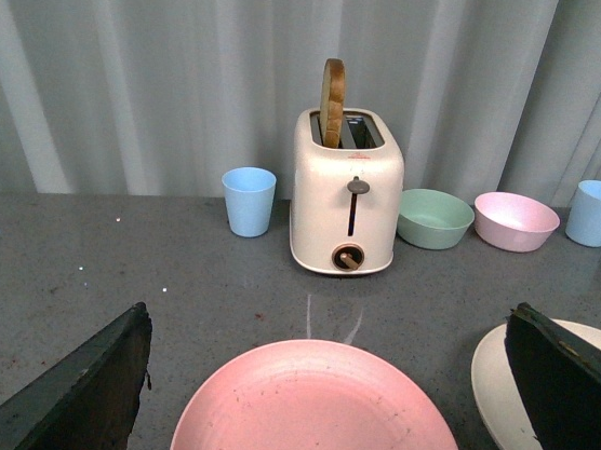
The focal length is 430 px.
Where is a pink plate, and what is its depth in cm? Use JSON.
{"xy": [304, 410], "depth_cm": 39.8}
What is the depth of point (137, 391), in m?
0.091
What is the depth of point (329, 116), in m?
0.525
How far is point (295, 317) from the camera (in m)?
0.502
